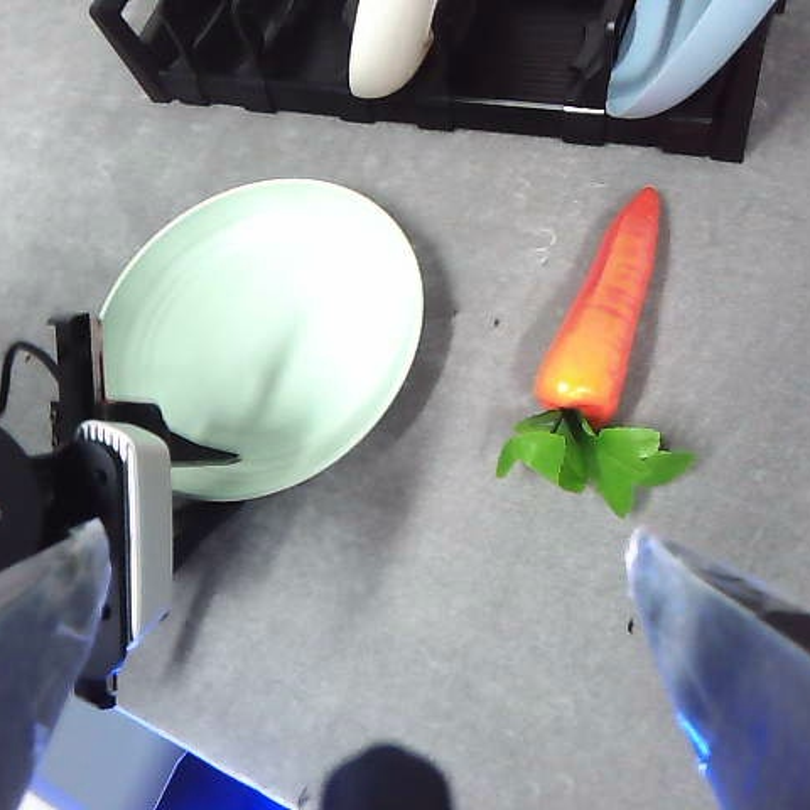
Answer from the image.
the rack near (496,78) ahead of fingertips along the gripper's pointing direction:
389 millimetres
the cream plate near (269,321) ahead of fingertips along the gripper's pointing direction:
324 millimetres
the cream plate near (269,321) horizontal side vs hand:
left
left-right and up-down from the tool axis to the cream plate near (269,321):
left by 62 millimetres; down by 46 millimetres
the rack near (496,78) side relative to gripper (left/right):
right
